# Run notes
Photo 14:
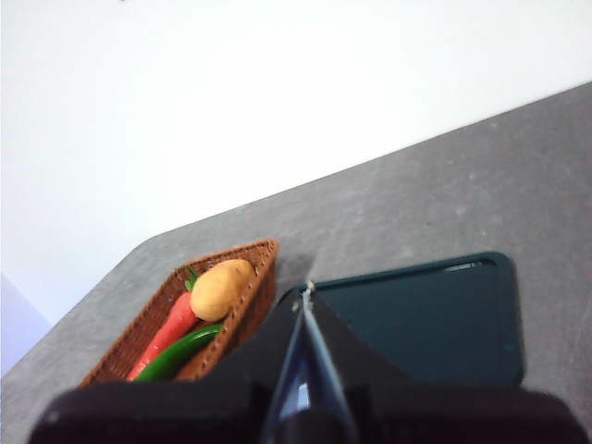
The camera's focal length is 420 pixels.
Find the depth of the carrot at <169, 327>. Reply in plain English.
Roughly 52.9 centimetres from the viewpoint.
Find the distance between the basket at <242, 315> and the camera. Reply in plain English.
The depth is 44.4 centimetres.
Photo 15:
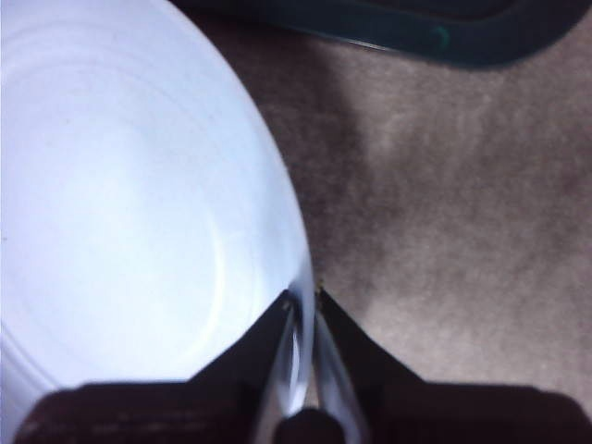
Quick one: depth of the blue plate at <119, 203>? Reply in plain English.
15.6 centimetres, roughly.
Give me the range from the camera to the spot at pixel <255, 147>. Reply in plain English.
It's roughly 12.9 centimetres from the lens.
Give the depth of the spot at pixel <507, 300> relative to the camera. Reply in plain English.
It's roughly 12.5 centimetres from the lens.
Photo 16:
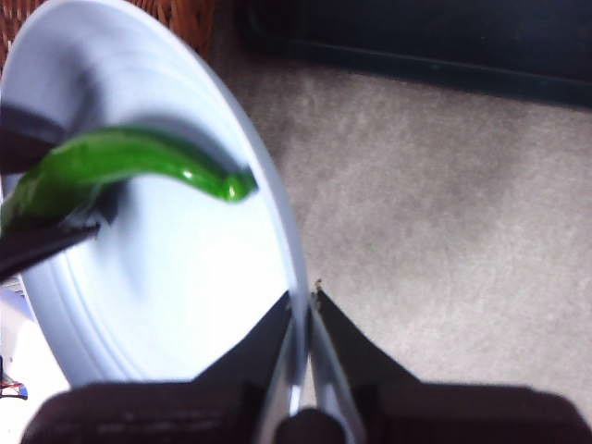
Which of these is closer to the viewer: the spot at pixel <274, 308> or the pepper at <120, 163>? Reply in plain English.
That's the spot at pixel <274, 308>.
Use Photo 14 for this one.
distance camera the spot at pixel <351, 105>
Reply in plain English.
Approximately 74.7 centimetres.
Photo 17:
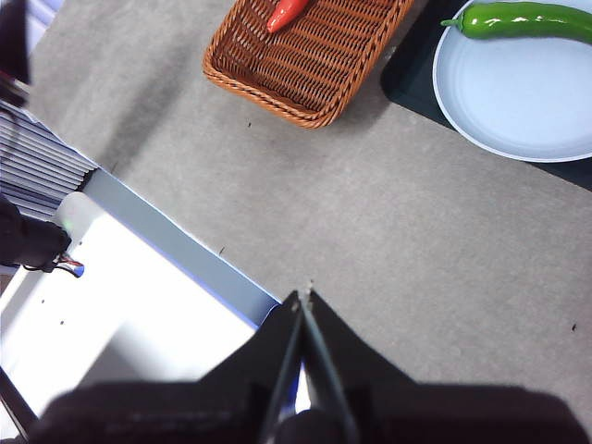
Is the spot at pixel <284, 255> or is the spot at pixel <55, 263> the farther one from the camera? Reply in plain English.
the spot at pixel <55, 263>
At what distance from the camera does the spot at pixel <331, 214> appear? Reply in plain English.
About 44.1 centimetres.
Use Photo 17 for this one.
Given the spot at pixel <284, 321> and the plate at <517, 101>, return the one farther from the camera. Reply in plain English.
My answer is the plate at <517, 101>.
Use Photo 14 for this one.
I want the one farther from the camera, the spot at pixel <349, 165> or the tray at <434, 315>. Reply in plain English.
The spot at pixel <349, 165> is the farther one.
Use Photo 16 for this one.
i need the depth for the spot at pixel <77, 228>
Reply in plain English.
The camera is 18.8 centimetres from the spot at pixel <77, 228>.
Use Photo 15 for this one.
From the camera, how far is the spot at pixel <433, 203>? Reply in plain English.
Estimated at 12.4 centimetres.
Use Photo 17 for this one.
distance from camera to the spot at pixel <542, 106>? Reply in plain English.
Close to 38.3 centimetres.
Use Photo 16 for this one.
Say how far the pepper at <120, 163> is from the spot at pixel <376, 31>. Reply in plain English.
Around 14.7 centimetres, point to point.
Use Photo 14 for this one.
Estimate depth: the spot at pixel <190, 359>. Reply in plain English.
That's 49.8 centimetres.
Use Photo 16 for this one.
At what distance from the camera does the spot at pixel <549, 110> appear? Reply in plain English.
Depth: 19.1 centimetres.
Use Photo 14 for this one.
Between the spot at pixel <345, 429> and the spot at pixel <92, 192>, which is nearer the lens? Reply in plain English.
The spot at pixel <345, 429> is closest.
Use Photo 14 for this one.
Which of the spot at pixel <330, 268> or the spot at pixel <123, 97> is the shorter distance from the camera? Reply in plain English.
The spot at pixel <330, 268> is closer.
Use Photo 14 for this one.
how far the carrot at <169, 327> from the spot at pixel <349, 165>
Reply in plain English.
About 45.7 centimetres.
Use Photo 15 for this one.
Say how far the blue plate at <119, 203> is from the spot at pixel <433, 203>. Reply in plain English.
11.2 centimetres or so.
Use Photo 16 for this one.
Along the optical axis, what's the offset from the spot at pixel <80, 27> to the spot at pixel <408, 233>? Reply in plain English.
8.3 centimetres, approximately.
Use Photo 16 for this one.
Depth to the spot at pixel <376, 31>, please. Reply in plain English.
Looks like 21.9 centimetres.
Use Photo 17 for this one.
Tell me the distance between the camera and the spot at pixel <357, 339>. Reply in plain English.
The camera is 9.7 centimetres from the spot at pixel <357, 339>.
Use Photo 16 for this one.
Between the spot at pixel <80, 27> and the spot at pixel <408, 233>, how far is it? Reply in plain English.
It comes to 17.7 centimetres.
